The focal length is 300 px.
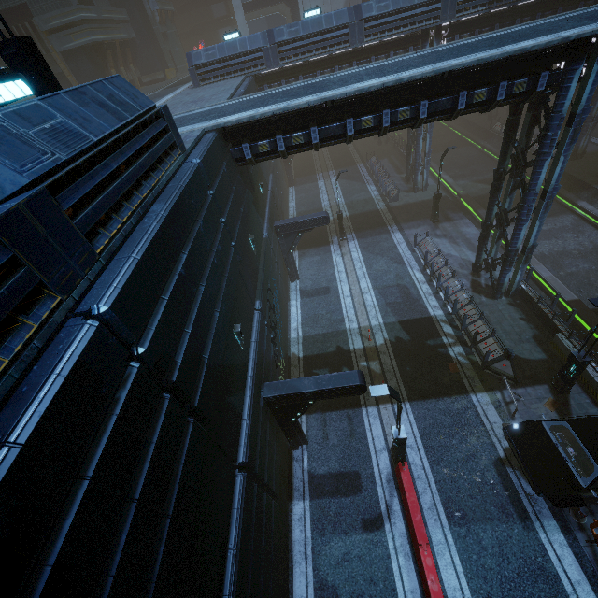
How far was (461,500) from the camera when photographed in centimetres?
1123

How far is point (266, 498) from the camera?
9148 mm

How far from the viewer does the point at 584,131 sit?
25.3 m

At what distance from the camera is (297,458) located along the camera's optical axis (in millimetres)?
13500

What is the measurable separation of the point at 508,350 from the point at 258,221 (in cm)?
1365

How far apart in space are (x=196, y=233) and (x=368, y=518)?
1196 cm

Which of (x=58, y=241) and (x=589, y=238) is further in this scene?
(x=589, y=238)

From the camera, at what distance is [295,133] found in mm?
11344

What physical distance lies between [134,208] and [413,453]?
13.5m

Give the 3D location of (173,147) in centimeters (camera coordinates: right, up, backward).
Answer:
(-343, 415, -817)

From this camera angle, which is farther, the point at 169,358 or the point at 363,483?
the point at 363,483

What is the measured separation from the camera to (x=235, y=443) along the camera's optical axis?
809cm

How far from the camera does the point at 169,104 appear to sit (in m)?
17.9

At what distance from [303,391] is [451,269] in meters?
15.1

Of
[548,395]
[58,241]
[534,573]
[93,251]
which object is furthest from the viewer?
[548,395]

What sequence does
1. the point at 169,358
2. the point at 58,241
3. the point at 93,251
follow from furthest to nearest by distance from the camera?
1. the point at 169,358
2. the point at 93,251
3. the point at 58,241

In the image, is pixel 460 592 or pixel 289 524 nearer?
pixel 460 592

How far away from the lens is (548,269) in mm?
19859

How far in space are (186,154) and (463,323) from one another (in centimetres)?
1529

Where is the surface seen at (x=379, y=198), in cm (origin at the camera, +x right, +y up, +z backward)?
(793, 985, -2933)

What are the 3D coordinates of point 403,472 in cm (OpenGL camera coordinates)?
(399, -664, -1145)

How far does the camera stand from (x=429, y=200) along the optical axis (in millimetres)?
27172

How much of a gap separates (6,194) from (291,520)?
13.4 meters
